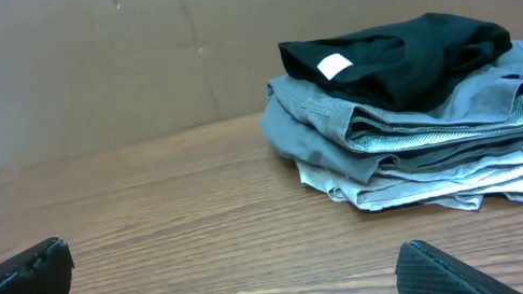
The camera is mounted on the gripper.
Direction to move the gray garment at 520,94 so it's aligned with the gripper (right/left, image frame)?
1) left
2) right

1

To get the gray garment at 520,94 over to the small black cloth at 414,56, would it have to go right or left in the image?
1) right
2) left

2

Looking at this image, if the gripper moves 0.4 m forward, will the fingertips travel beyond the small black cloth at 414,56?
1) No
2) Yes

2

